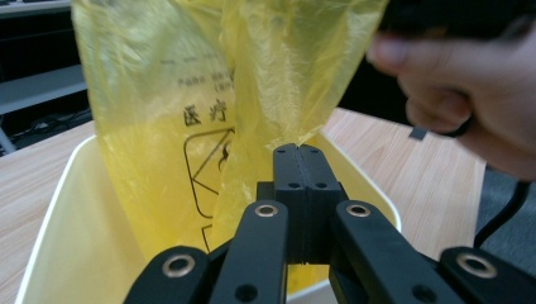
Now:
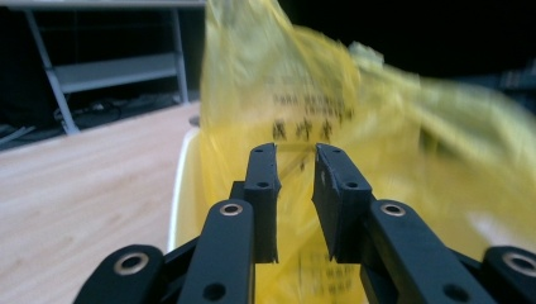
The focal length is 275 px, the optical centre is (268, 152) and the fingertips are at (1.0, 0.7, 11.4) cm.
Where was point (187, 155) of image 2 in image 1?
[75, 161]
